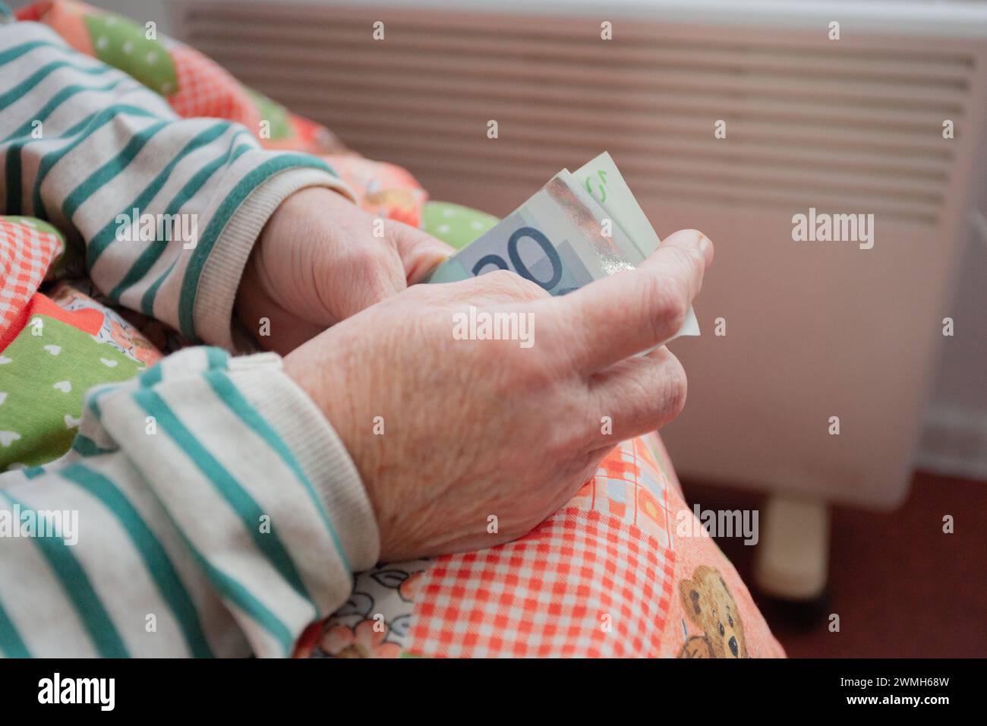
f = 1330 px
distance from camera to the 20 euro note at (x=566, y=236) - 44 cm
